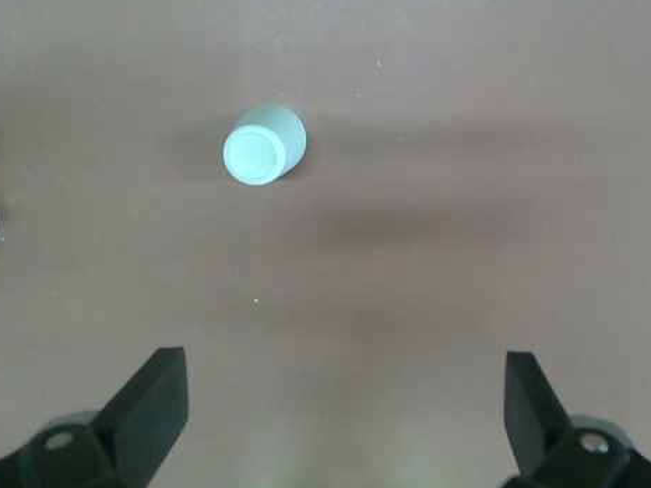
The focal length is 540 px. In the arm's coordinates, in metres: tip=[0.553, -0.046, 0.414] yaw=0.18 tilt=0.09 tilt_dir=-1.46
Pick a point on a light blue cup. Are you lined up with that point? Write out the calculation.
Light blue cup: pixel (264, 147)
Spot straight below the gripper: (375, 144)
Gap right in the picture ≈ -0.097 m
Gap up in the picture ≈ 0.014 m
Picture right, in the arm's axes = (cos(yaw), sin(yaw)) = (cos(0.18), sin(0.18)) = (0.984, 0.179)
Picture up, in the arm's axes = (-sin(yaw), cos(yaw)) = (-0.179, 0.984)
Move = gap right * picture right + gap up * picture up = -0.097 * (0.984, 0.179) + 0.014 * (-0.179, 0.984) = (-0.098, -0.004) m
Target = tip + move = (0.553, -0.046) + (-0.098, -0.004) = (0.455, -0.050) m
Length of the move = sqrt((-0.098)^2 + (-0.004)^2) = 0.098 m
Lined up (within 0.02 m)? 0.098 >= 0.02, so no
